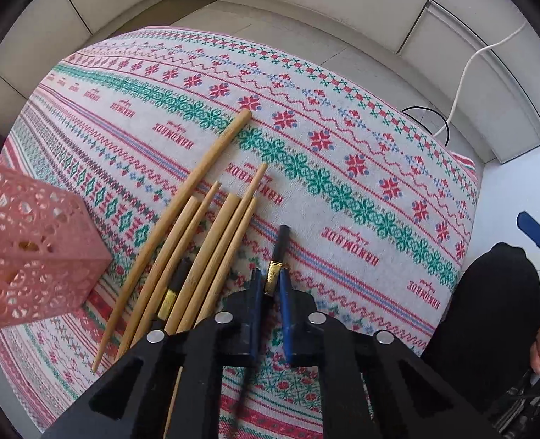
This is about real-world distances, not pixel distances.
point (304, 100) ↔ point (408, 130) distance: 83 mm
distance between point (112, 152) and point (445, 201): 254 mm
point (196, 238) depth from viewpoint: 119 mm
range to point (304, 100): 135 mm
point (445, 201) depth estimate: 125 mm
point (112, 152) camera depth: 130 mm
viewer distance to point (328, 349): 61 mm
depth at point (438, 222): 122 mm
